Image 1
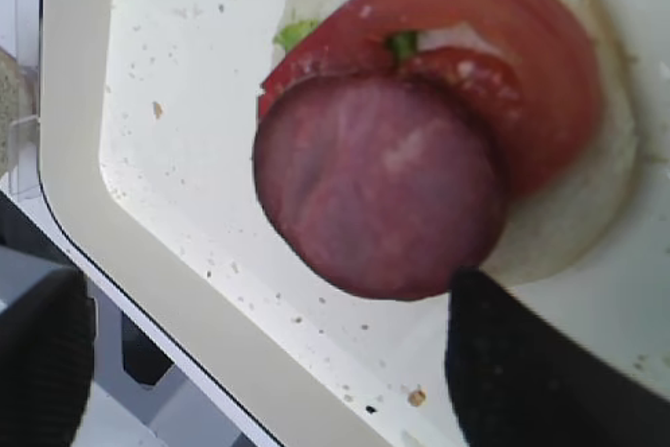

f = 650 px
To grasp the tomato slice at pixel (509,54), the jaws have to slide right.
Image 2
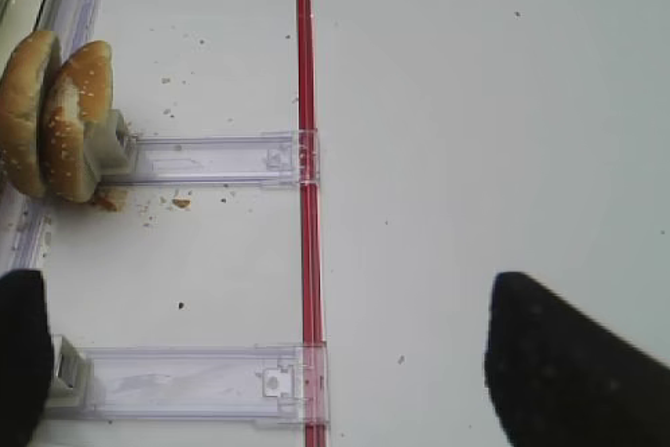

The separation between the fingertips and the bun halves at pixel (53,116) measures 0.25 m.
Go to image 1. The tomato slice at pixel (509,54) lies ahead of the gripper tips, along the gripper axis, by 0.03 m.
